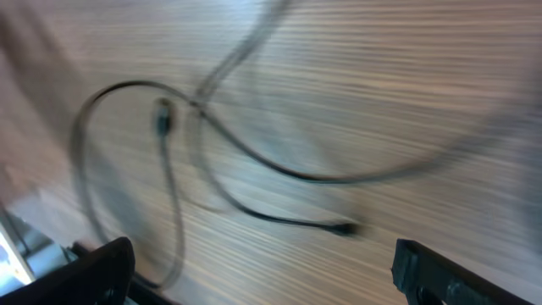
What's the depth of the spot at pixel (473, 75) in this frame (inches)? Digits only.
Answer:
4.8
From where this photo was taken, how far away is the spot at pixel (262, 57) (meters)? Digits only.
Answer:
0.171
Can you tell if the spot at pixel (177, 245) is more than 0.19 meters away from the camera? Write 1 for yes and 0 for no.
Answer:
1
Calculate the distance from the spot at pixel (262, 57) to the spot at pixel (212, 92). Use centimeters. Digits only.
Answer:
5.3
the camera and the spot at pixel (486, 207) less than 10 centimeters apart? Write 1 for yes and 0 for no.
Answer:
0
